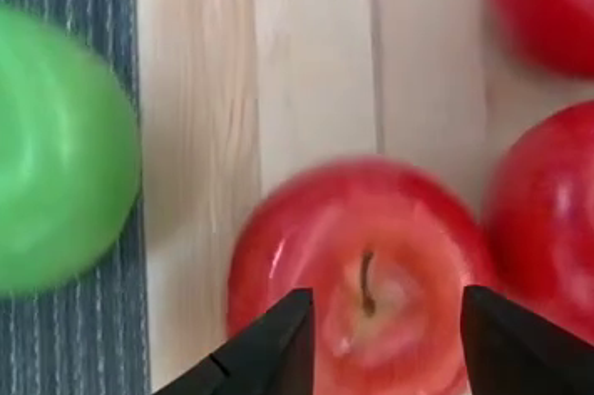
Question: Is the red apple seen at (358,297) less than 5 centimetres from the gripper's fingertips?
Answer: yep

